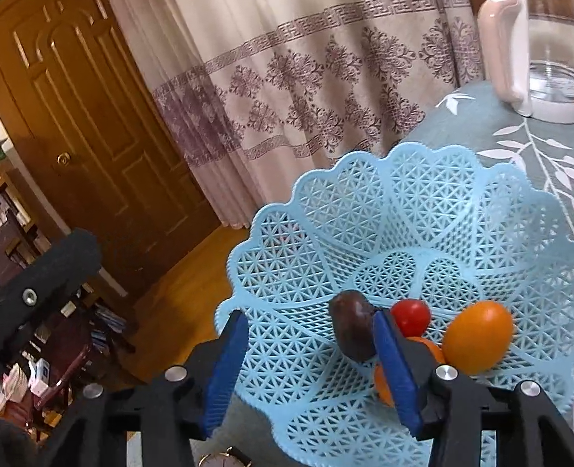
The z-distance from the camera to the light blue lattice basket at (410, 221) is 214 mm.
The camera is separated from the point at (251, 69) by 992 mm.
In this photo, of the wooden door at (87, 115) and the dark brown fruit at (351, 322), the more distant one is the wooden door.
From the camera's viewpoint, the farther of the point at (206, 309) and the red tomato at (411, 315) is the point at (206, 309).
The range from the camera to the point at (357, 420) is 127 mm.
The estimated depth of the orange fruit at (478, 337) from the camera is 118 mm.
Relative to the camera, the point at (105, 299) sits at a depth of 1401 mm.
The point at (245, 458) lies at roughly 143 mm from the camera.
